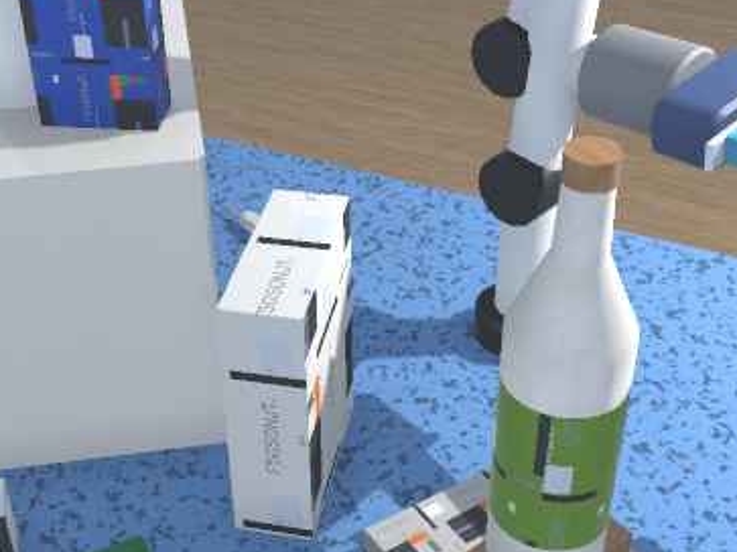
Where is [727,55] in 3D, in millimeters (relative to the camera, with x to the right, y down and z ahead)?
(248, -153, 836)

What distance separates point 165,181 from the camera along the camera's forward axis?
0.803 metres

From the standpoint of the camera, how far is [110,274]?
33.03 inches

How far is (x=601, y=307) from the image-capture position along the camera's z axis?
648 mm

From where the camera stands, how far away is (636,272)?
1.141m

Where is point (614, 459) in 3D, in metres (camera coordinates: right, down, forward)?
(0.145, 0.109, 0.713)

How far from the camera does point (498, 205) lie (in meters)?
0.963

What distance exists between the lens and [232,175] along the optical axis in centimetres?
128.7

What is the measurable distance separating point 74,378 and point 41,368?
26 millimetres

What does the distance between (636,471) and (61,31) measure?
538 mm

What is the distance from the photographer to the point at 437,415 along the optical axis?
38.60 inches

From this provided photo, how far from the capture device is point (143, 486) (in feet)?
2.997

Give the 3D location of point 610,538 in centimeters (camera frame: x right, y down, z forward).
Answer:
(15.9, 17.4, 80.0)

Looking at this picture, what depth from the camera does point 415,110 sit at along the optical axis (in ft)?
8.956
